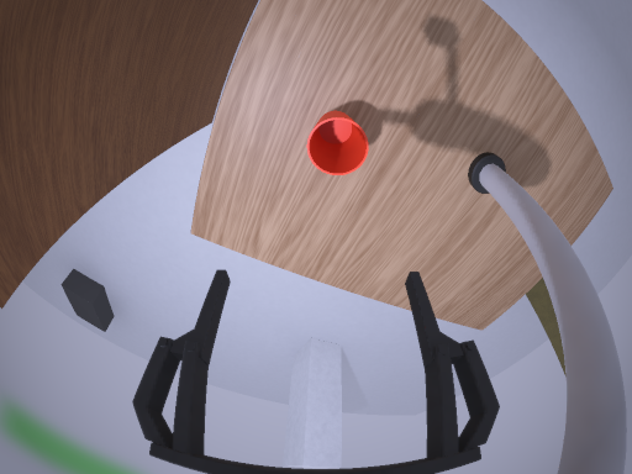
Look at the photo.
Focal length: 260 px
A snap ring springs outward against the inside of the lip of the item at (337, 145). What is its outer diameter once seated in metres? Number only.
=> 0.077
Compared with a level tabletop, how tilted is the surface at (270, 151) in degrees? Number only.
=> 0
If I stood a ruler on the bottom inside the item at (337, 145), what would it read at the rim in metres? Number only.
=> 0.118
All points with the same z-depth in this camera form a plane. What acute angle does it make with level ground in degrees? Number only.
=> 37
